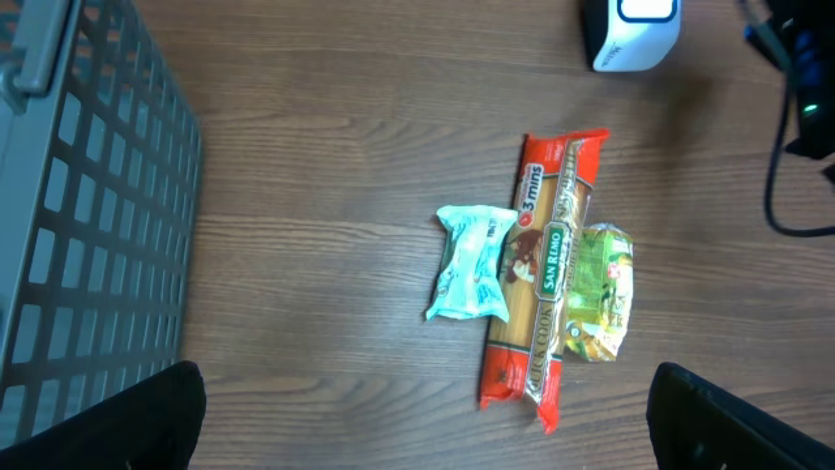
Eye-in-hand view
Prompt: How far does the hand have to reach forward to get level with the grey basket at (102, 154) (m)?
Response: 0.181

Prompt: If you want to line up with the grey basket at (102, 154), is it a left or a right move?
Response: left

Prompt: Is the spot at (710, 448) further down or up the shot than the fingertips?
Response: down

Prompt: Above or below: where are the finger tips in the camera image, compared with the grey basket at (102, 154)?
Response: below

